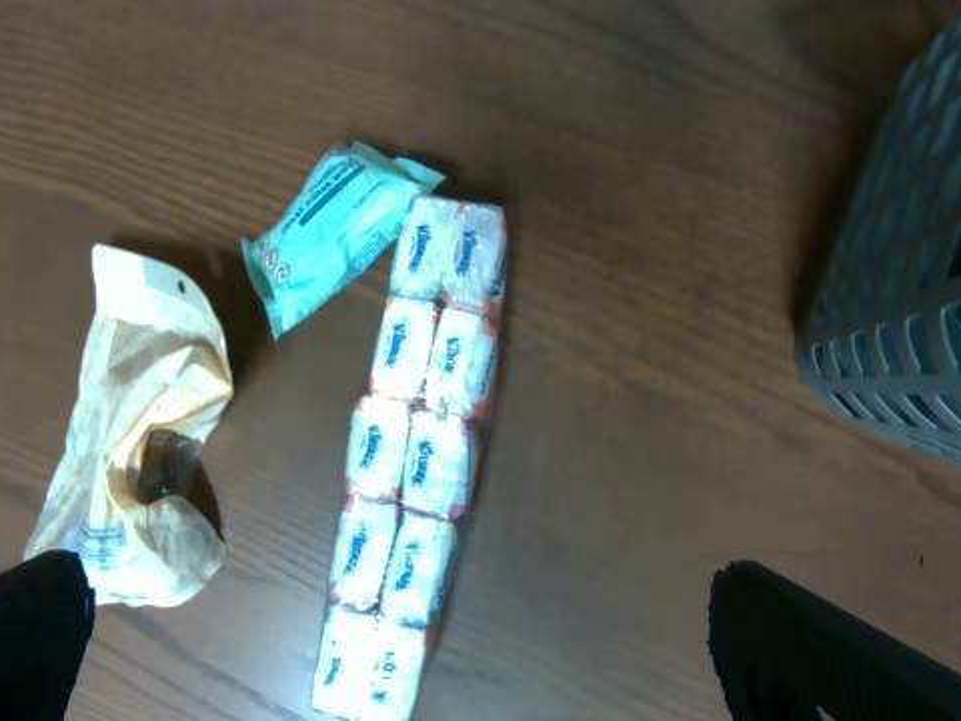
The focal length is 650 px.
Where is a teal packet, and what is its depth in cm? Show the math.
Pixel: (339, 227)
Opposite edges: (263, 301), (395, 159)
Size in the image = sqrt((395 - 263)**2 + (301 - 159)**2) = 194 px
True size ~ 11.3 cm
Depth = focal length * true size / size in the image = 650 * 11.3 / 194 = 37.9 cm
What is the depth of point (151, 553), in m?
0.36
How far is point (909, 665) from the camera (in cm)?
6.4
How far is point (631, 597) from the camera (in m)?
0.38
